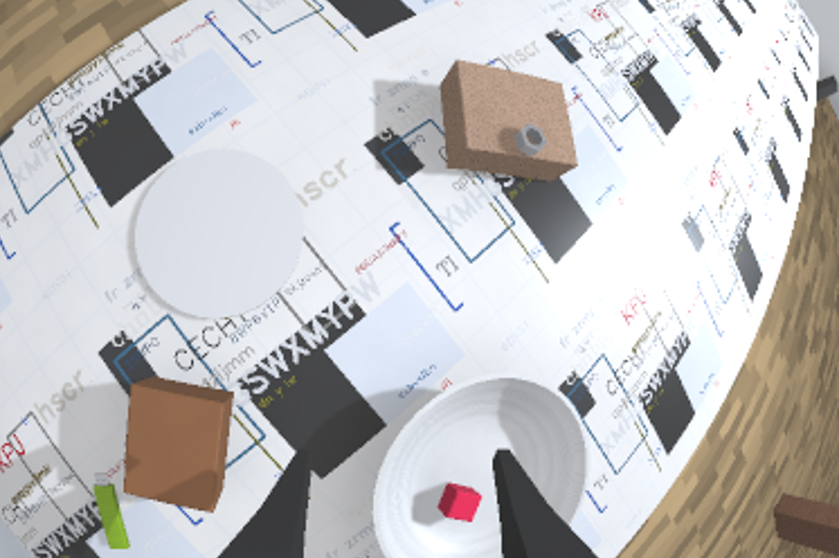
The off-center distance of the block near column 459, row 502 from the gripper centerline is 4 centimeters to the right.
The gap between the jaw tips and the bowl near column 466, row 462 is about 12 centimeters.
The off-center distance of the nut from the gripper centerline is 8 centimeters to the right.
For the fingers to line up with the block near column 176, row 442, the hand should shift 10 centimeters to the left.
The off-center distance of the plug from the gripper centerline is 16 centimeters to the left.
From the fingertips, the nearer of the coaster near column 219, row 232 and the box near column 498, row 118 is the coaster.
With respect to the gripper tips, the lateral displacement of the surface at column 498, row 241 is 7 centimeters to the right.
